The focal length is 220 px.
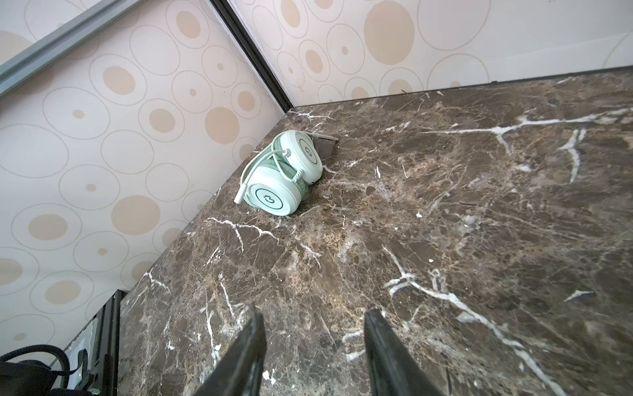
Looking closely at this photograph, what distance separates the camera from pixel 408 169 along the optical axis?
32.7cm

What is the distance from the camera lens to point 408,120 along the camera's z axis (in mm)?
394

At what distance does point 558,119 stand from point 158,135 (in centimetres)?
78.9

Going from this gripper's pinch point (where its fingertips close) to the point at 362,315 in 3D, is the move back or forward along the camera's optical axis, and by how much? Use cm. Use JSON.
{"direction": "forward", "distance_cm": 14.4}

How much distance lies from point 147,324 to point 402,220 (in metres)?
0.515

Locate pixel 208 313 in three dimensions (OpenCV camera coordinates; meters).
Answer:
(-0.177, 0.183, 0.365)

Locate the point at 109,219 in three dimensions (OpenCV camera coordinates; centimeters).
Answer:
(-53.3, 6.0, 57.2)

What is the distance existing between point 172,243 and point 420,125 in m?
0.659

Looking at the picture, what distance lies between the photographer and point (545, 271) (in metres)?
0.184

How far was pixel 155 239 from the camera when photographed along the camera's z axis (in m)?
0.643

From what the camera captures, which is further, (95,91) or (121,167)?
(121,167)

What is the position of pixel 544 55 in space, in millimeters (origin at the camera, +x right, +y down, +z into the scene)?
(322, -185, 312)

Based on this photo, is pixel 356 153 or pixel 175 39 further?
pixel 175 39

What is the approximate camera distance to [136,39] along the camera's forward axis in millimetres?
538

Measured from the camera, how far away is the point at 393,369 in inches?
2.49

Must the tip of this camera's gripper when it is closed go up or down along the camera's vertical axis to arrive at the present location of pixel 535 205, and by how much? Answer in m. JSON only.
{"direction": "up", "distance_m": 0.042}

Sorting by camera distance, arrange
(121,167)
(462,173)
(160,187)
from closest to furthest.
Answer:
(462,173) → (121,167) → (160,187)

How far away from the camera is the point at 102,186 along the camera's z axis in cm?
55.1

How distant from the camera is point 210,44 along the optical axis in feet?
2.090

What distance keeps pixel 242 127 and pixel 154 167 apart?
0.278 metres

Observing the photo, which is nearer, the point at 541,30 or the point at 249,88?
the point at 541,30

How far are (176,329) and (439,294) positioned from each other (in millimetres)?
419

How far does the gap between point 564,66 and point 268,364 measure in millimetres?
535

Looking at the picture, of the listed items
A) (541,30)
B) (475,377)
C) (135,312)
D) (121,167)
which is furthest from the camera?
(121,167)

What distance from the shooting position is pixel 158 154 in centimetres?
61.1

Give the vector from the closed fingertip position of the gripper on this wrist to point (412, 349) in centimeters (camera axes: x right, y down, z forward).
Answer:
(8.7, 7.9, 10.5)

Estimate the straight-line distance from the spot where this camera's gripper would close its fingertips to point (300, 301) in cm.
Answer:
21.2
